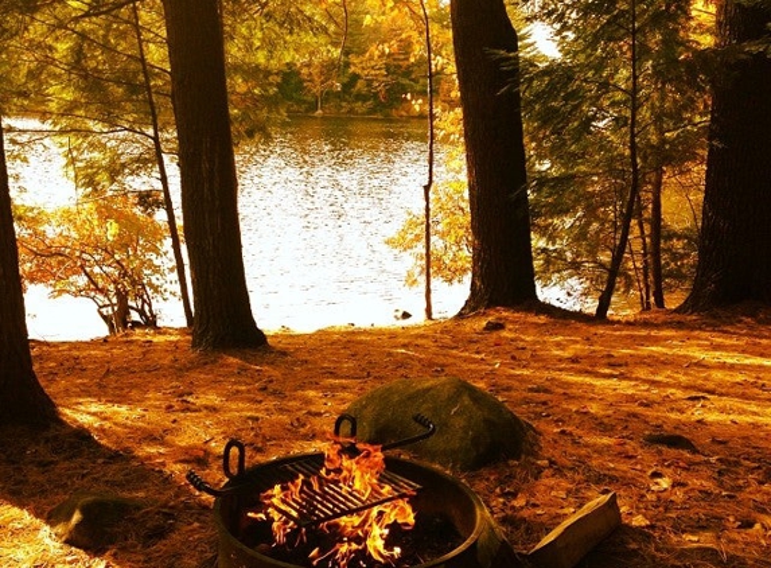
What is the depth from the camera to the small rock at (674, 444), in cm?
393.1
